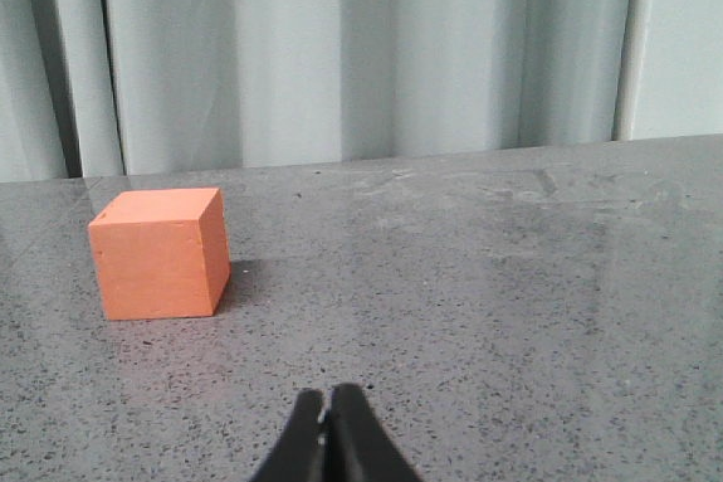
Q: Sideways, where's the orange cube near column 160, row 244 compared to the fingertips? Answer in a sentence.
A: To be in line with the orange cube near column 160, row 244, the fingertips should slide 9.6 centimeters left.
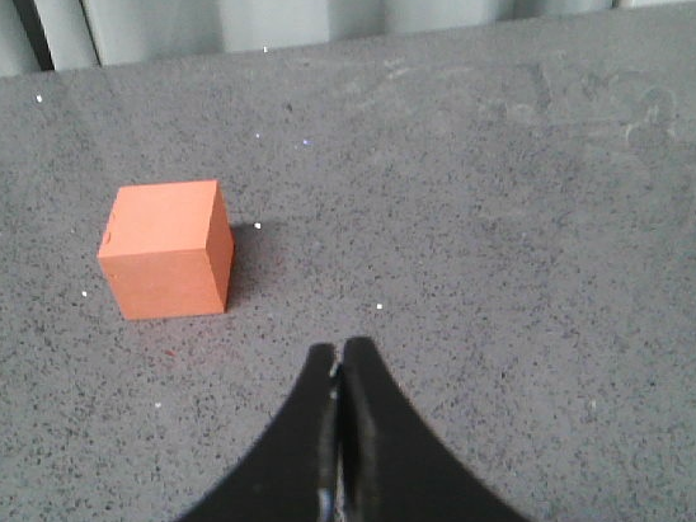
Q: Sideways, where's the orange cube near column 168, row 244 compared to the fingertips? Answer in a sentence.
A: To be in line with the orange cube near column 168, row 244, the fingertips should slide 10.1 centimeters left.
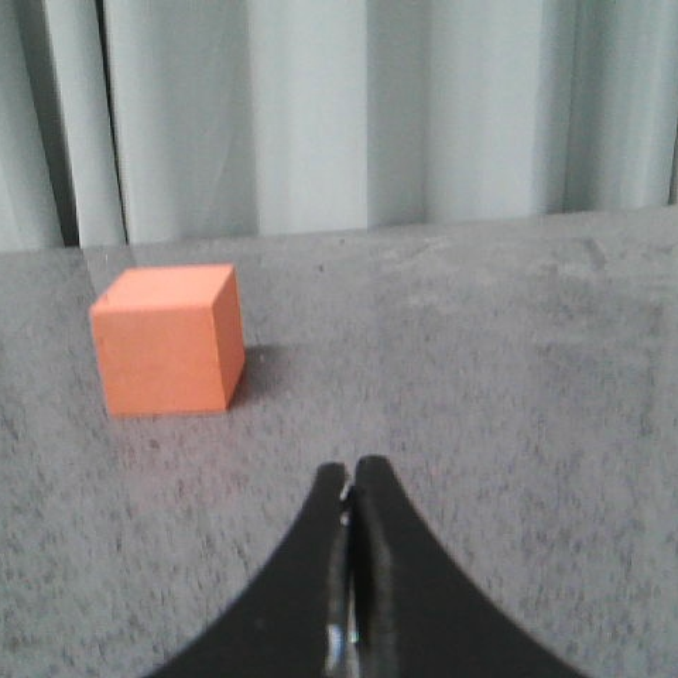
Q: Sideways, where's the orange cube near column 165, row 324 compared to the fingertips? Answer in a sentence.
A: To be in line with the orange cube near column 165, row 324, the fingertips should slide 9.6 centimeters left.
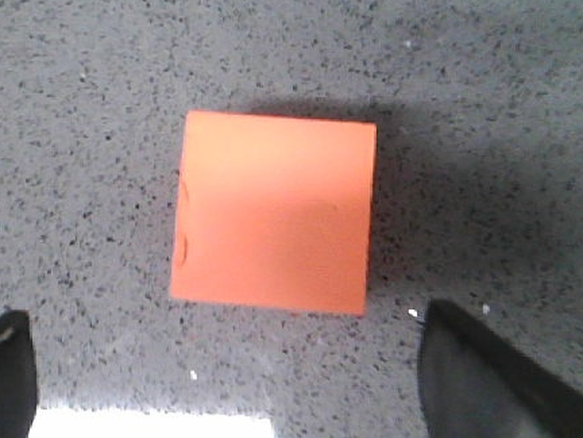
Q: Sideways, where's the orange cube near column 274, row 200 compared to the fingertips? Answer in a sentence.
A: To be in line with the orange cube near column 274, row 200, the fingertips should slide 1.1 centimeters right.
